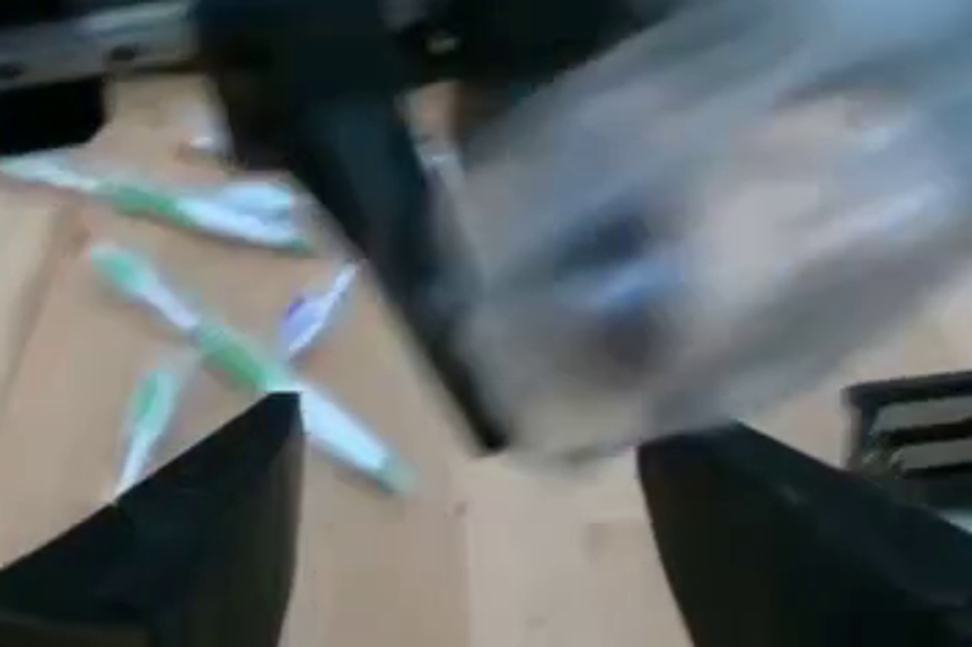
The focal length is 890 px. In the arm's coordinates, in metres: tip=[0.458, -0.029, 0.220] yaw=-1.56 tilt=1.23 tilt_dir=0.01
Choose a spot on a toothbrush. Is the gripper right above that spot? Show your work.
Toothbrush: pixel (232, 353)
Spot straight below the gripper: below the picture
Offset right in the picture ≈ -0.074 m
Offset up in the picture ≈ 0.202 m
Picture right, in the arm's axes = (cos(yaw), sin(yaw)) = (cos(-1.56), sin(-1.56)) = (0.011, -1.000)
Picture up, in the arm's axes = (-sin(yaw), cos(yaw)) = (1.000, 0.011)
Move = offset right × picture right + offset up × picture up = -0.074 × (0.011, -1.000) + 0.202 × (1.000, 0.011) = (0.201, 0.076) m
Target = tip + move = (0.458, -0.029) + (0.201, 0.076) = (0.659, 0.047) m
Distance to move = √(0.201² + 0.076²) = 0.215 m
Lined up (within 0.02 m)? 0.215 ≥ 0.02, so no
